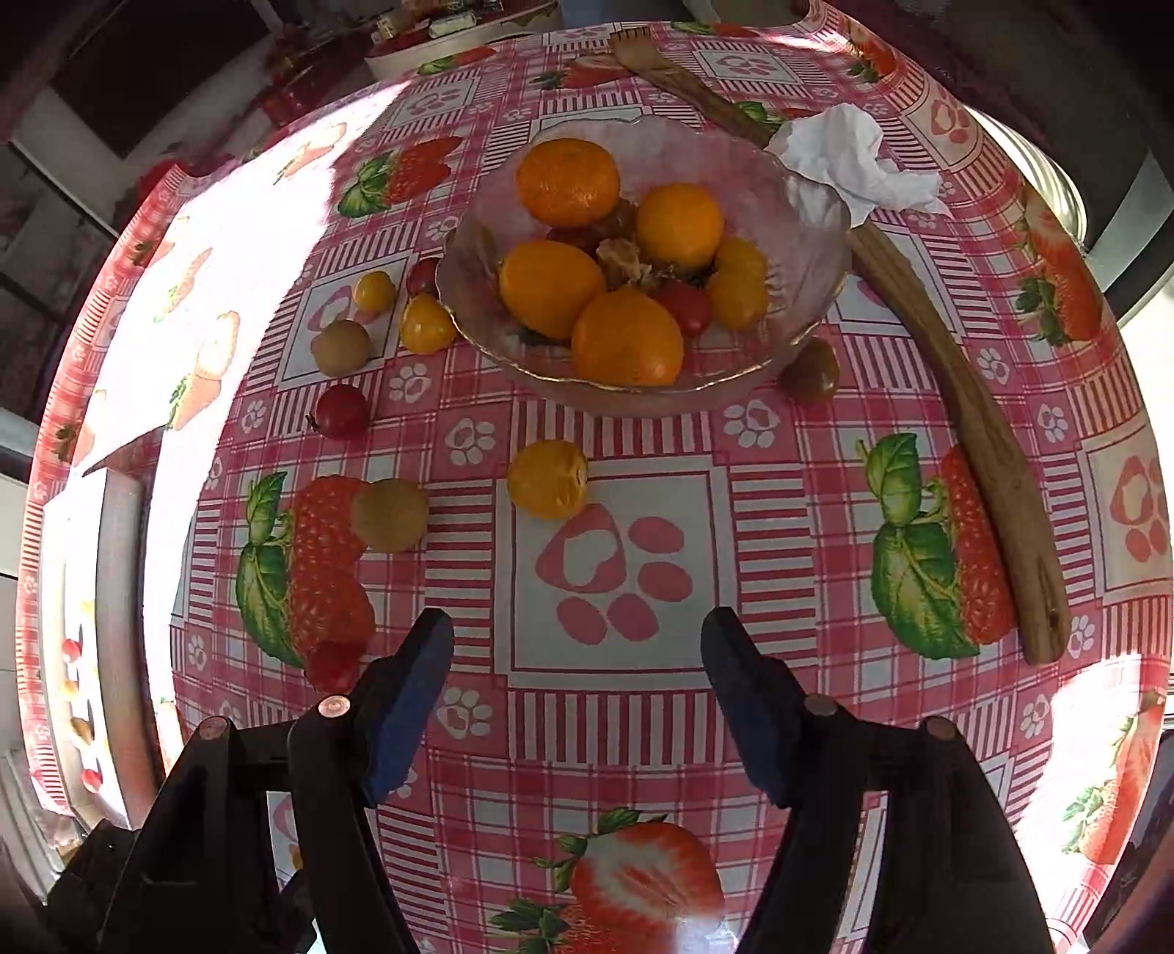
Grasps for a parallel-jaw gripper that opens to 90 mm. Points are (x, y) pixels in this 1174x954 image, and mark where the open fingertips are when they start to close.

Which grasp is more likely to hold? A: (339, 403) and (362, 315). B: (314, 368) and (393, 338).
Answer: B

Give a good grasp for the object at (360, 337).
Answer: [[313, 367], [393, 346]]

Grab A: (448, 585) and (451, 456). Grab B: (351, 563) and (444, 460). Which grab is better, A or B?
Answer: B

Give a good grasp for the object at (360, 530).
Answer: [[397, 584], [405, 461]]

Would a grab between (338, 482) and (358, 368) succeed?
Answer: No

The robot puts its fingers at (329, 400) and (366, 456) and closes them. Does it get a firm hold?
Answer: Yes

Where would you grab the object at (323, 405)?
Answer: [[302, 444], [399, 398]]

